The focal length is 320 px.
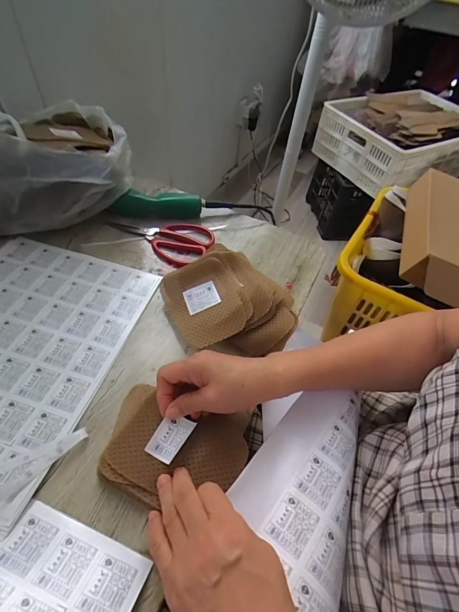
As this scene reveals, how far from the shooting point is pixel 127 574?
26.9cm

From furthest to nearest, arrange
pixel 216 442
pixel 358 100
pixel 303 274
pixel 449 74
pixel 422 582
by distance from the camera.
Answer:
1. pixel 449 74
2. pixel 358 100
3. pixel 303 274
4. pixel 216 442
5. pixel 422 582

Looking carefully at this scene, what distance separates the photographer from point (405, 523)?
0.225m

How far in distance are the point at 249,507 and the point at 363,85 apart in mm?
2133

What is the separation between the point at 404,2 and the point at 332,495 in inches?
34.62

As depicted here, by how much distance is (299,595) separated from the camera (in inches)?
9.46

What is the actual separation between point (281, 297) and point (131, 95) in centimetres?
107.2

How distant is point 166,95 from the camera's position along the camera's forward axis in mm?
1083

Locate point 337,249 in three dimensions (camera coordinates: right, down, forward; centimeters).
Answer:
(53.3, -27.9, 156.6)

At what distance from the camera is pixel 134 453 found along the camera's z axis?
1.025ft

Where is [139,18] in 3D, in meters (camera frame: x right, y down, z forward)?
(-0.240, -0.769, 0.851)

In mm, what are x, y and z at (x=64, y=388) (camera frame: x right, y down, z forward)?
(-194, 96, 374)

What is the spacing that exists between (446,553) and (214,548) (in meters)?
0.143

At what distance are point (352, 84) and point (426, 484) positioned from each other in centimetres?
206.1

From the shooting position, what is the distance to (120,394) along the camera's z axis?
0.378m

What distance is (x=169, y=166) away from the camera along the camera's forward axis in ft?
5.032

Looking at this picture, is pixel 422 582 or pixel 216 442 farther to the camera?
pixel 216 442

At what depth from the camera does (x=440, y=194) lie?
33.60 inches

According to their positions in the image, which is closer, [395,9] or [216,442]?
[216,442]

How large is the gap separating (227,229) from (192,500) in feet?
1.502

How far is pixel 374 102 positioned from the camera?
1.366 m

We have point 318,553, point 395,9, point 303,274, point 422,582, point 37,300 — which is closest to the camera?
point 422,582

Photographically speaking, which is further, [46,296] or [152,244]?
[152,244]
